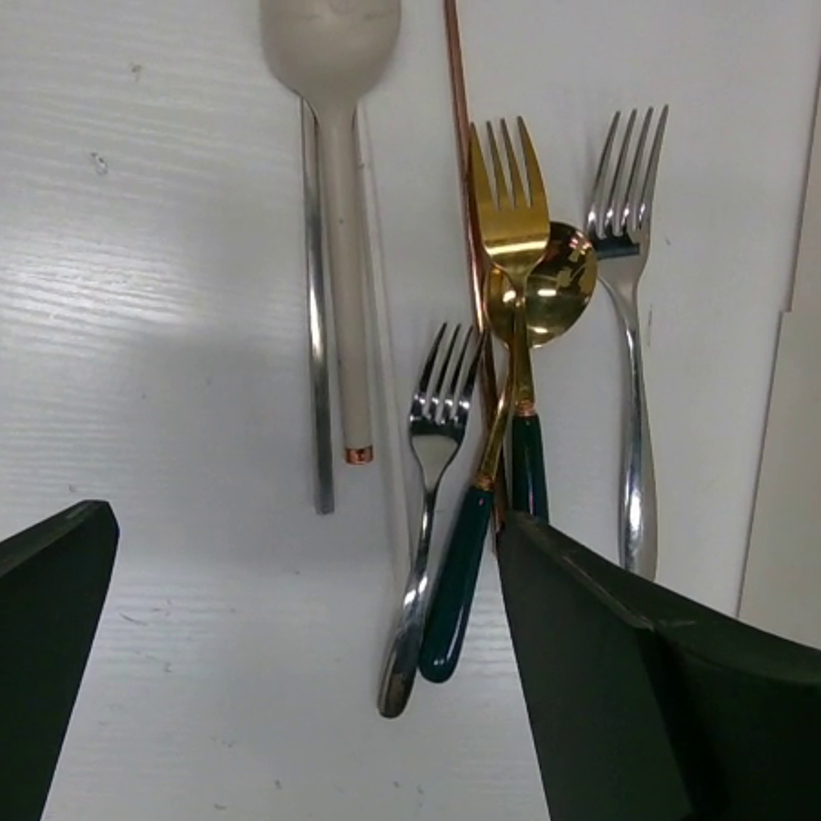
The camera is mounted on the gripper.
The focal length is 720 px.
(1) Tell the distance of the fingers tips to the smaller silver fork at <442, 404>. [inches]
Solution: 5.4 inches.
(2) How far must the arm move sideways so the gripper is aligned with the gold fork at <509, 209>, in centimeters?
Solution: 6.8 centimeters to the right.
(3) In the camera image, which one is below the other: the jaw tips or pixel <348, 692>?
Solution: Pixel <348, 692>.
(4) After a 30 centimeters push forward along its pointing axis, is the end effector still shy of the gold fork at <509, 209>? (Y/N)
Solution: N.
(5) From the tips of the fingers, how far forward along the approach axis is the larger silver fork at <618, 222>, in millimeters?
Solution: 154 millimeters.
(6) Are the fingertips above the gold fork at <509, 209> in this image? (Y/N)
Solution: N.
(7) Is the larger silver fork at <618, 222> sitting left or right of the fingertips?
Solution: Right.
